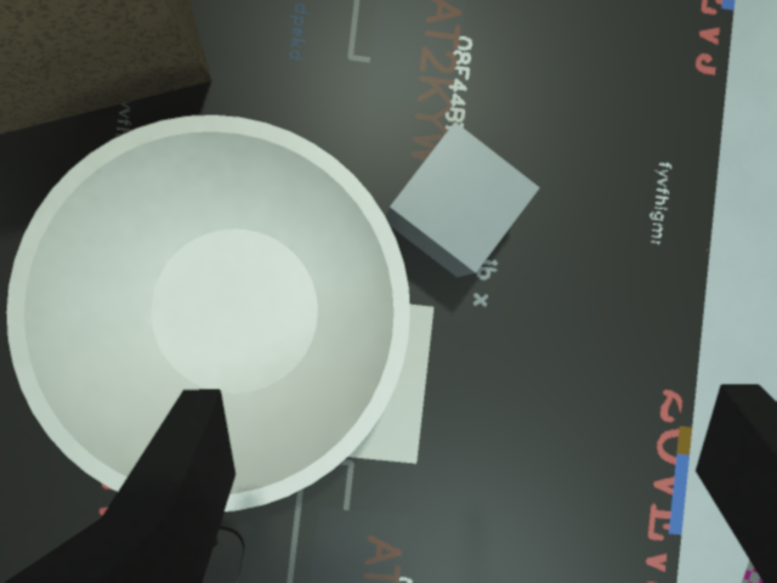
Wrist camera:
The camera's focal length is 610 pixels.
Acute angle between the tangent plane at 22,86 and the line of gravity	0 degrees
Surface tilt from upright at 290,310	90 degrees
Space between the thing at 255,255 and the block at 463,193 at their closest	0.007 metres
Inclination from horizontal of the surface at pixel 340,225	55 degrees
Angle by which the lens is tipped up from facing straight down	4 degrees
